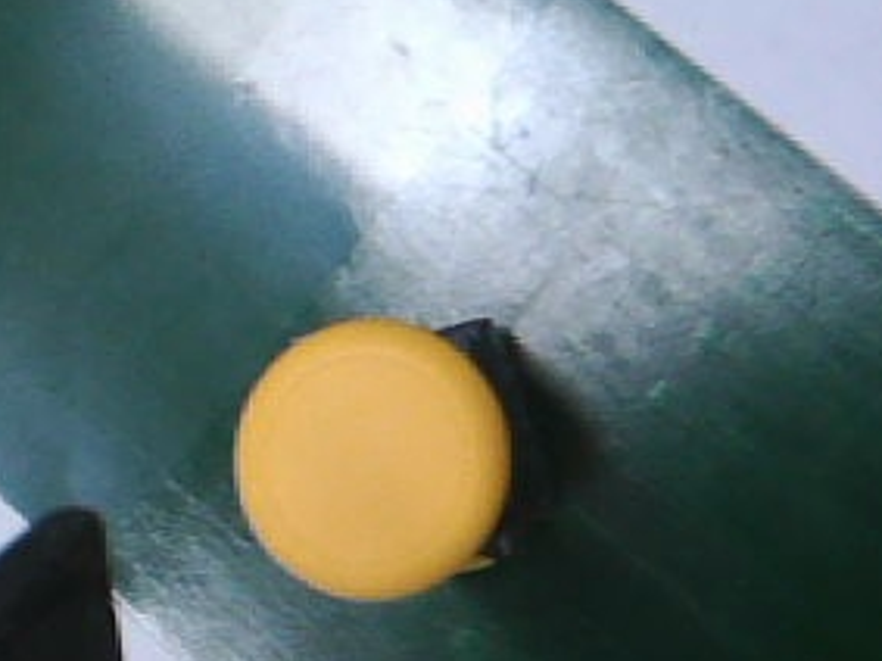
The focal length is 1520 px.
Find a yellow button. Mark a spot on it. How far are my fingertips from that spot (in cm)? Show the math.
Where the fingertips would meet: pixel (600, 612), depth: about 11.7 cm
Yellow button: pixel (375, 434), depth: about 18.4 cm
Ahead = object depth - fingertip depth = 18.4 - 11.7 = 6.7 cm
Right of the fingertips: about -2.7 cm
Down from the fingertips: about -0.3 cm
Total distance = sqrt(ahead^2 + right^2 + down^2) = sqrt(6.7^2 + (-2.7)^2 + (-0.3)^2) = 7.2 cm
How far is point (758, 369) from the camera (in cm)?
25.7
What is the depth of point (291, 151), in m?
0.268
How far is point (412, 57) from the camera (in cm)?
26.9
